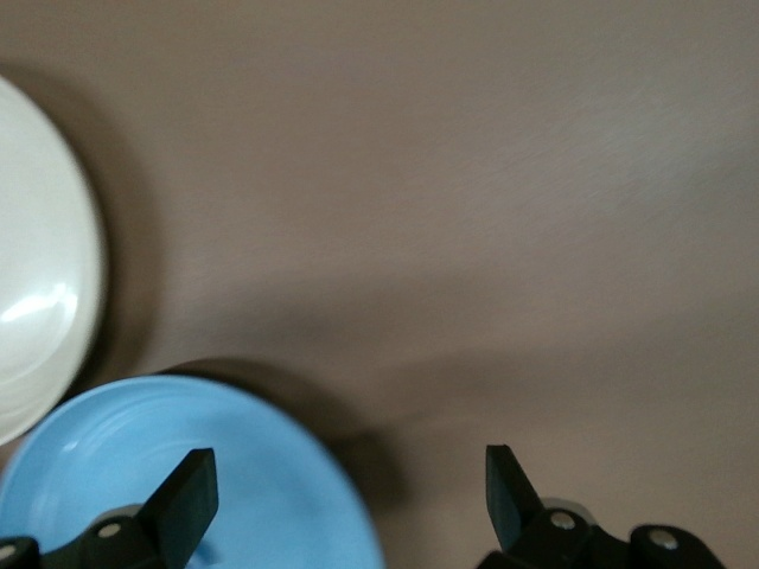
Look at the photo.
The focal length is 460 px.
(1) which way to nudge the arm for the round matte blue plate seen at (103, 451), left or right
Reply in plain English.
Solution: Measured against the claw, the round matte blue plate seen at (103, 451) lies left.
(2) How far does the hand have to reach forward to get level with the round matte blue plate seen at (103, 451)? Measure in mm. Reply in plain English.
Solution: Depth-wise, along the approach, the round matte blue plate seen at (103, 451) lies in front of the fingers by 70 mm.
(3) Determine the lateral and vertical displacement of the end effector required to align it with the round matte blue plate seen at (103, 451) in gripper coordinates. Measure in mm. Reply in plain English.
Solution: Aligning the claw with the round matte blue plate seen at (103, 451) in the tool frame takes 133 mm to the left and 34 mm down.
